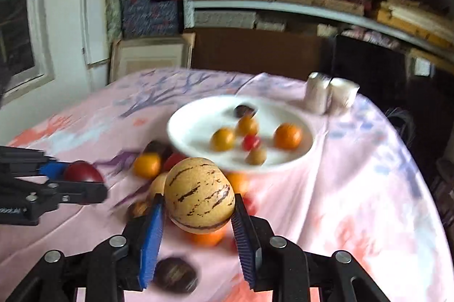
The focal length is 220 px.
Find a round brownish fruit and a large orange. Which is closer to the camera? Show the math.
Round brownish fruit: pixel (200, 198), depth ~ 9.8 cm
Large orange: pixel (288, 134), depth ~ 34.0 cm
Depths: 9.8 < 34.0
Answer: round brownish fruit
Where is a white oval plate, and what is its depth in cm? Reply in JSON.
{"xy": [194, 123], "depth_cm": 43.5}
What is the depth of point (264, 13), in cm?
119.8
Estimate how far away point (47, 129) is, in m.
0.449
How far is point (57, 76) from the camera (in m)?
1.234
